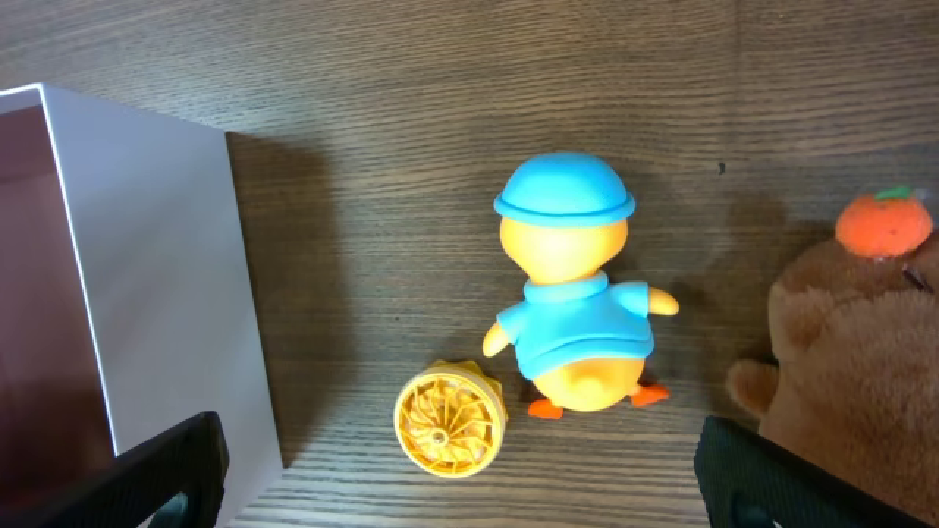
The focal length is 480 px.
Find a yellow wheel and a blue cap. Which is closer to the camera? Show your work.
Yellow wheel: pixel (451, 417), depth ≈ 21.3 cm
Blue cap: pixel (565, 191), depth ≈ 17.4 cm
Comparison: 17.4 < 21.3
Answer: blue cap
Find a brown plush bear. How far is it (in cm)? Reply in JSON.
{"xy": [842, 404], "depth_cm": 14.6}
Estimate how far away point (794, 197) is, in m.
0.198
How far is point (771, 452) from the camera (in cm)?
7.5
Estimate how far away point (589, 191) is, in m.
0.172
